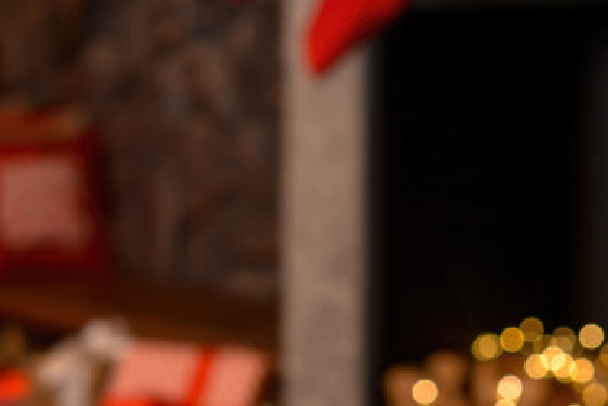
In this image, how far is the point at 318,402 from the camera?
2.45m

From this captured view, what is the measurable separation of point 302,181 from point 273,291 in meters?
0.95

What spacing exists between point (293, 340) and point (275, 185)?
0.93 meters

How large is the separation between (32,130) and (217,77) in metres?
0.59

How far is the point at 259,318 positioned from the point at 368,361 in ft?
2.66

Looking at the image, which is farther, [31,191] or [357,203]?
[31,191]

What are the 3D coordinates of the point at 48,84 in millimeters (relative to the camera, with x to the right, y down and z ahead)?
(-748, -351, 4043)

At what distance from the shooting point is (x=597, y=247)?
239 centimetres

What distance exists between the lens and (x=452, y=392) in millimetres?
2301

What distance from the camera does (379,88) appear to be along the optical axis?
7.52ft

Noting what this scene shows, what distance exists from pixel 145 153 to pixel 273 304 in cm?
67

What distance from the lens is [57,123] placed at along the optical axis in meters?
3.80

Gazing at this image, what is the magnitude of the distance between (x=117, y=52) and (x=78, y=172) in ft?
1.17

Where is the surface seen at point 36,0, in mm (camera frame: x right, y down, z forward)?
(-785, -598, 4038)

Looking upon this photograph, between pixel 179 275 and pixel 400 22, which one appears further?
pixel 179 275

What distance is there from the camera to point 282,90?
10.9 ft

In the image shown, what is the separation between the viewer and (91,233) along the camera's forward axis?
3.72 metres

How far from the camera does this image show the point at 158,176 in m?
3.67

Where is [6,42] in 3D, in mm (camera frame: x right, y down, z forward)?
(-903, -492, 4197)

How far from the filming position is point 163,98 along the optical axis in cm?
365
